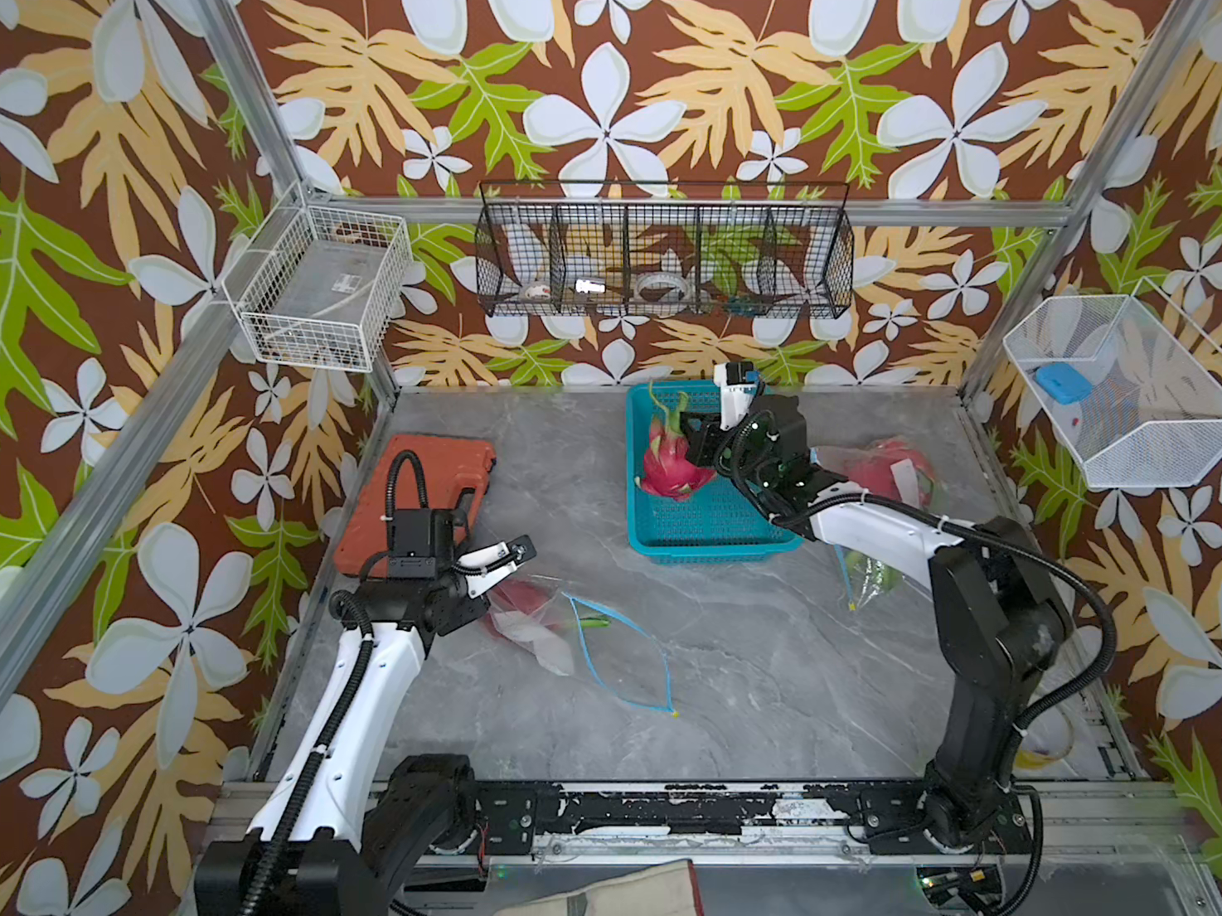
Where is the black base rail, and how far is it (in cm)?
(521, 816), 75.8 cm
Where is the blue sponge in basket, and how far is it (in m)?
(1059, 379), 0.875 m
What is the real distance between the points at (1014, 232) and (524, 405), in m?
0.91
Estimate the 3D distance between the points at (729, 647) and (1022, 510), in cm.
61.9
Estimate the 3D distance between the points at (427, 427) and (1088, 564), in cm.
115.3
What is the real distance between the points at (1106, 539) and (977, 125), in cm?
62.5
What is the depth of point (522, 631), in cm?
79.0
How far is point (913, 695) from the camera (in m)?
0.86
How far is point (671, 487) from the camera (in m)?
0.94
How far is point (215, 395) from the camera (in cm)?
76.7
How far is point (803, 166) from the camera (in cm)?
90.1
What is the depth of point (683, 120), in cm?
84.9
